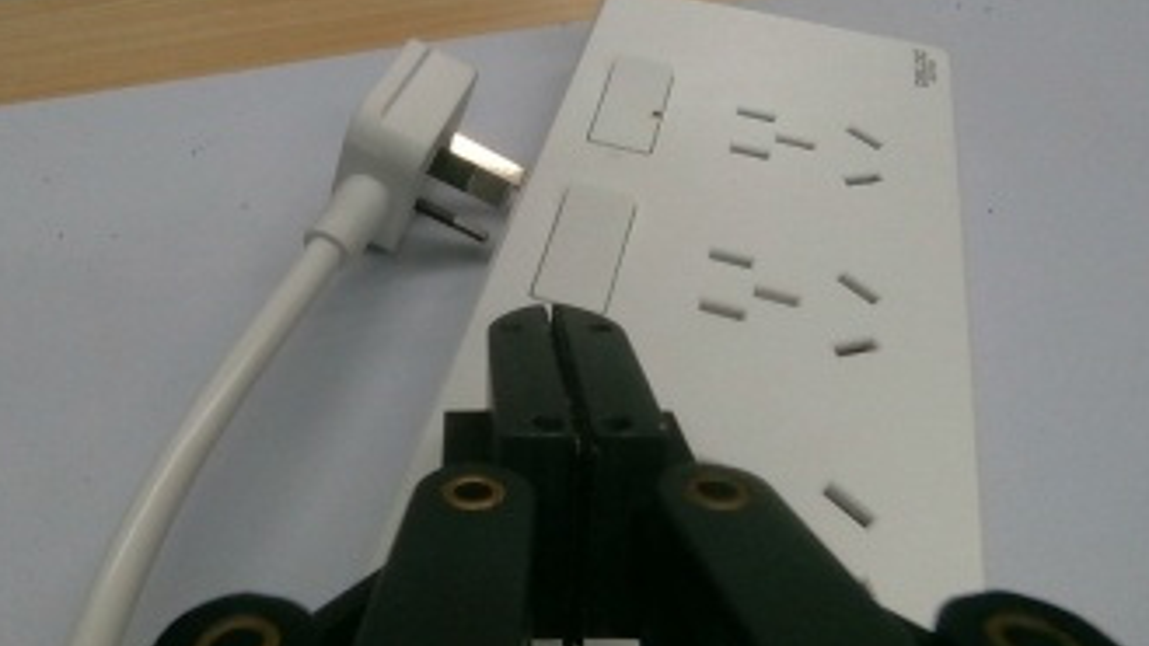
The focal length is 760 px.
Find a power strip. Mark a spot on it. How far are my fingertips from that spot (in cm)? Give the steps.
Where the fingertips would meet: pixel (536, 378), depth: about 11.4 cm
Power strip: pixel (735, 214), depth: about 14.9 cm
Ahead = object depth - fingertip depth = 14.9 - 11.4 = 3.5 cm
Right of the fingertips: about 4.2 cm
Down from the fingertips: about -3.0 cm
Distance = sqrt(ahead^2 + right^2 + down^2) = sqrt(3.5^2 + 4.2^2 + (-3.0)^2) = 6.2 cm
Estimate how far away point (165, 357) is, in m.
0.16
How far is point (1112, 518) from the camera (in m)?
0.14
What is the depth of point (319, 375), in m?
0.16
